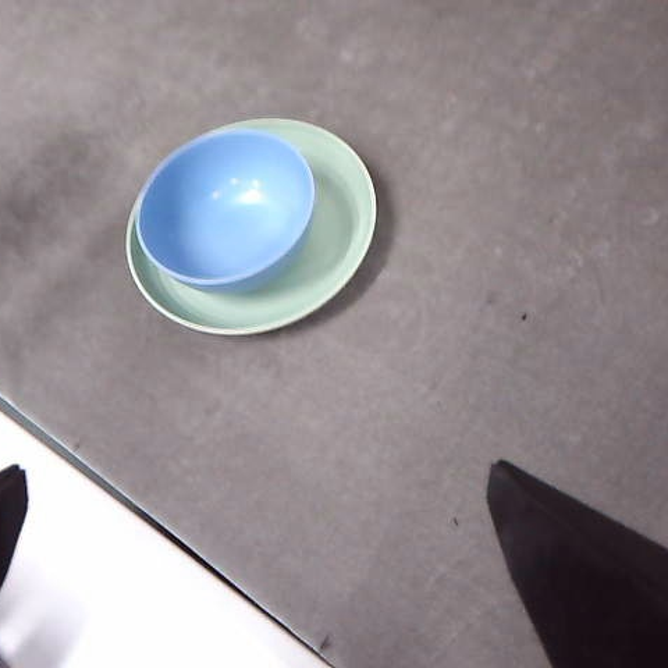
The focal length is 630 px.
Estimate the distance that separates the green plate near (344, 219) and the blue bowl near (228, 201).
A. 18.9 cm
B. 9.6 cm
B
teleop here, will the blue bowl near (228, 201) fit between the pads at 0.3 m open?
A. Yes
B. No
A
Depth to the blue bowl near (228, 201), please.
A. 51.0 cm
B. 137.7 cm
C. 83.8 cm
A
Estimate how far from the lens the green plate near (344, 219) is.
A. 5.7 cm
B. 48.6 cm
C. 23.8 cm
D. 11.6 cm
B
